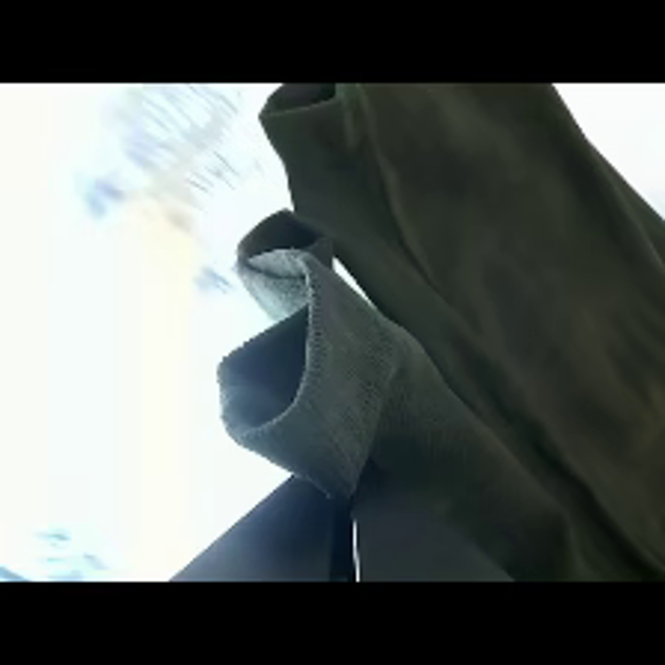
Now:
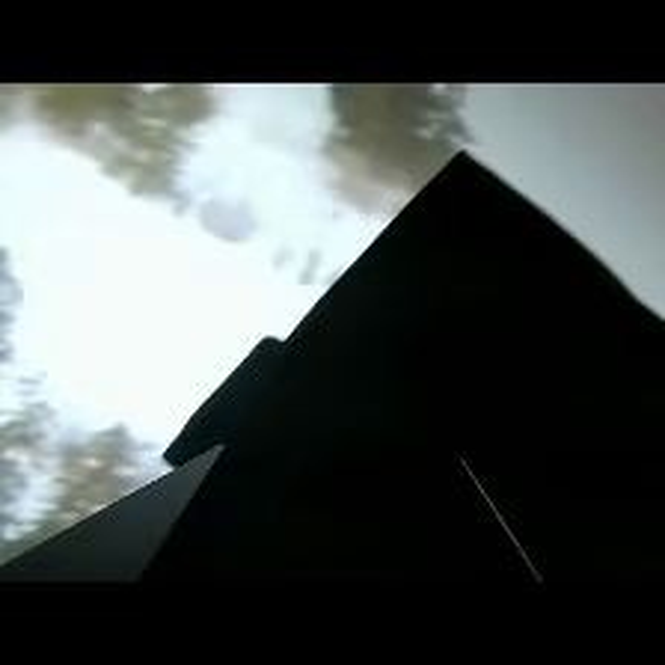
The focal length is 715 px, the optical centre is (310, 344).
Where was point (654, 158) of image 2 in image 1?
out of view
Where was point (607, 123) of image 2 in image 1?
out of view
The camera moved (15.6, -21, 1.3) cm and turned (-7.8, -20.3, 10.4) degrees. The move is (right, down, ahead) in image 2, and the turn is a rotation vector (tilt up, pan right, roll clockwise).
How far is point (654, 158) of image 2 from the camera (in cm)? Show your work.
Match in image 1: out of view, so can't triangulate
Depth by eye ≈ 33.2 cm
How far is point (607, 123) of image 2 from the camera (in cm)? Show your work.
Match in image 1: out of view, so can't triangulate
Depth by eye ≈ 33.6 cm
